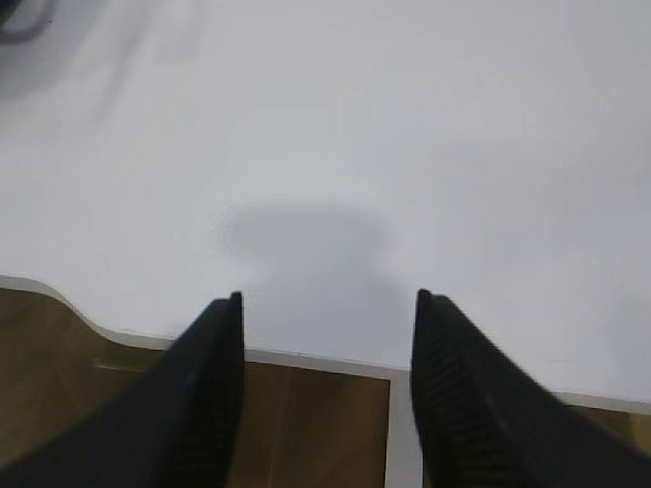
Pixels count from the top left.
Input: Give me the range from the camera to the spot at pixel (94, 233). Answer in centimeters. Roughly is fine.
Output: Roughly 38 cm
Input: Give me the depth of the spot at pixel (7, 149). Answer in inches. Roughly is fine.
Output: Roughly 16 in
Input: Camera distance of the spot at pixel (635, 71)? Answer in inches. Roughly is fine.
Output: Roughly 19 in
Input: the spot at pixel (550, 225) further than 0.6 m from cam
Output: No
